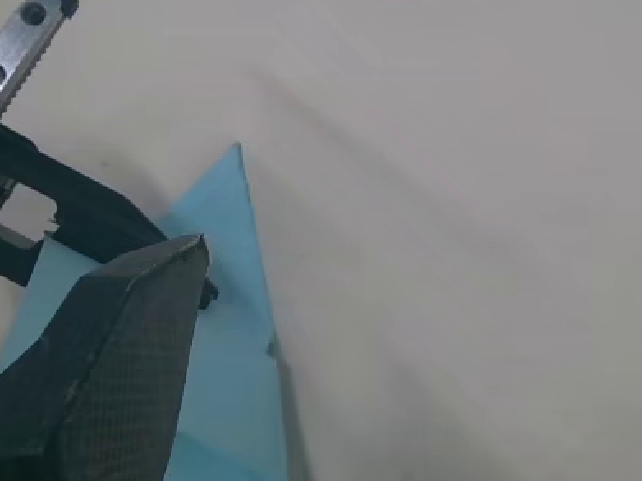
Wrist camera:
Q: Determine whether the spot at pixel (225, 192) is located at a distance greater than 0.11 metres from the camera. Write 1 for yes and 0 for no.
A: 1
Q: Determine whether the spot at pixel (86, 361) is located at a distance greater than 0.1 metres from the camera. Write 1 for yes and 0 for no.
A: 0
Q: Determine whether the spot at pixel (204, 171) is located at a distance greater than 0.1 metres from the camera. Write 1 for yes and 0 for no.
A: 1
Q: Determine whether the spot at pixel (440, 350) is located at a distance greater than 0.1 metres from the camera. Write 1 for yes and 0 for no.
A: 1
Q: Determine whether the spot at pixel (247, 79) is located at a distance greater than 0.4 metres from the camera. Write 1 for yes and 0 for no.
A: 0
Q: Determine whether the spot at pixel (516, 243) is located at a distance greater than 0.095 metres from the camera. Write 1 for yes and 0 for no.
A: 1
